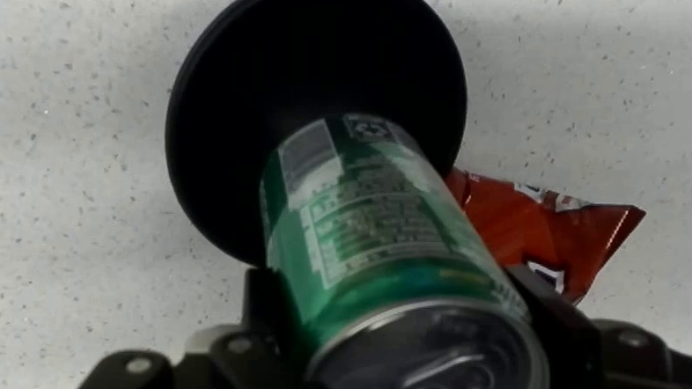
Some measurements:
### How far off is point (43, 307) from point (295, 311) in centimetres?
21.6 centimetres

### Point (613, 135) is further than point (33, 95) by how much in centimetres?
12.0 centimetres

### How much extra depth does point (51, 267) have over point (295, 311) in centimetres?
15.4 centimetres

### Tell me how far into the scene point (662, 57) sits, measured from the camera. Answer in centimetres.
37.4 centimetres

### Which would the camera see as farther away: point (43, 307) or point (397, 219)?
Point (43, 307)

